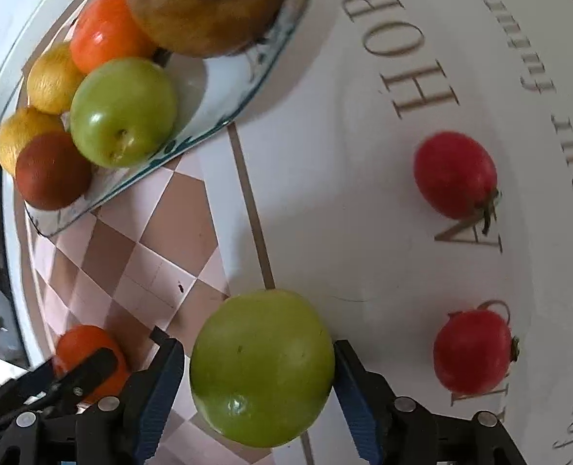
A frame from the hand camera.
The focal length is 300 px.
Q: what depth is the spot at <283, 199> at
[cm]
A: 13.0 cm
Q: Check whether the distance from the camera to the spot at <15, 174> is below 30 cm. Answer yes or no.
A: yes
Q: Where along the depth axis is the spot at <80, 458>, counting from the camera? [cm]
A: 3.9 cm
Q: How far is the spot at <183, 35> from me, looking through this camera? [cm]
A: 9.2 cm
